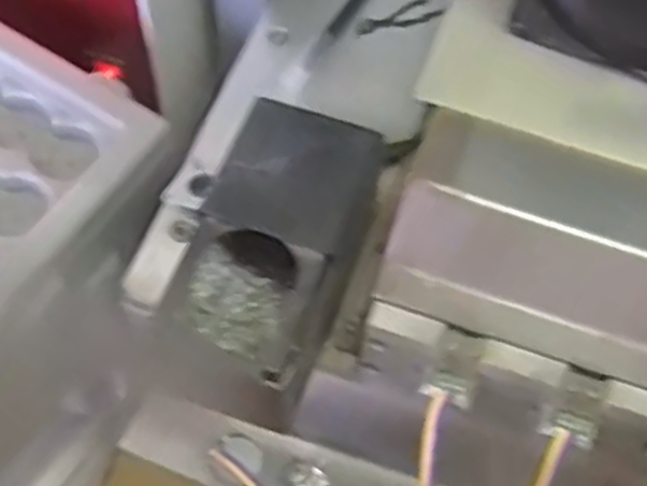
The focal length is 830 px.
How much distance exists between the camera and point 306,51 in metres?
0.429

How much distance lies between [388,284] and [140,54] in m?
0.230

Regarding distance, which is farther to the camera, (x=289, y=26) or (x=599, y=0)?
(x=289, y=26)

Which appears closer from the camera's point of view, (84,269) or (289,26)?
(84,269)

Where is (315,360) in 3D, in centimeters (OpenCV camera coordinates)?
(-0.3, 5.0, 35.2)

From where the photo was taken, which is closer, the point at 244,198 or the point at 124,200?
the point at 244,198

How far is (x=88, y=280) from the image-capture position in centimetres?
38.8

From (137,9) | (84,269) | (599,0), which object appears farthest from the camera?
(137,9)

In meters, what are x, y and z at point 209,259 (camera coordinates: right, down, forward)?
(-0.046, 0.007, 0.339)

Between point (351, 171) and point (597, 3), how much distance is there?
107mm

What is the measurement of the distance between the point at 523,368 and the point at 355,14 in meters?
0.232

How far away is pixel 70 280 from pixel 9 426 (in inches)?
3.20

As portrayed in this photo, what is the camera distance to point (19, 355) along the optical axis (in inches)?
14.29

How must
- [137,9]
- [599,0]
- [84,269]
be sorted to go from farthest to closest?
[137,9] > [84,269] > [599,0]

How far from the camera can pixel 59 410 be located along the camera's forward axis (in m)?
0.433

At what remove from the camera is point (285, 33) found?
0.447 m

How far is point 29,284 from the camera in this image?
1.162 feet

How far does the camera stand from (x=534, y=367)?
0.292 metres

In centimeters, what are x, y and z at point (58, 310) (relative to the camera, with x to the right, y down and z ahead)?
(-11.8, 3.0, 37.4)

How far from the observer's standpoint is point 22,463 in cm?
43.6

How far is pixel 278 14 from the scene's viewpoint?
453 mm

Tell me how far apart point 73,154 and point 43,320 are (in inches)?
3.40

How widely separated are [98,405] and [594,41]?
0.326 metres
